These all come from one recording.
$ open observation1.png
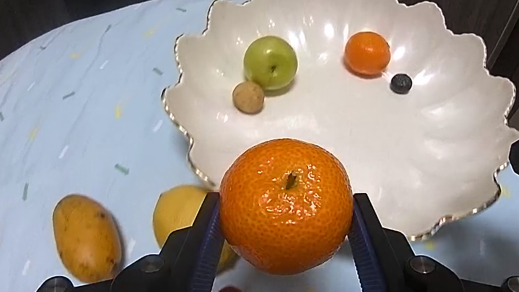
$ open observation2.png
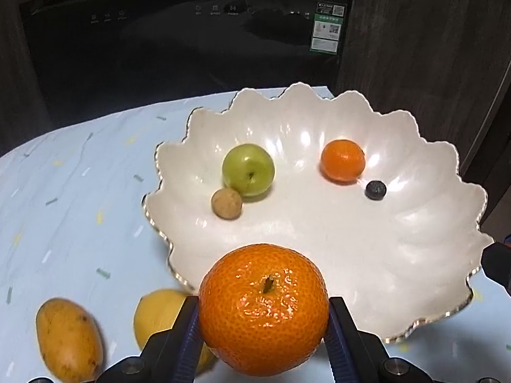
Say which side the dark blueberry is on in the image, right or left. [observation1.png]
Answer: Right.
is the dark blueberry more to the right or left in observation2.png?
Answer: Right.
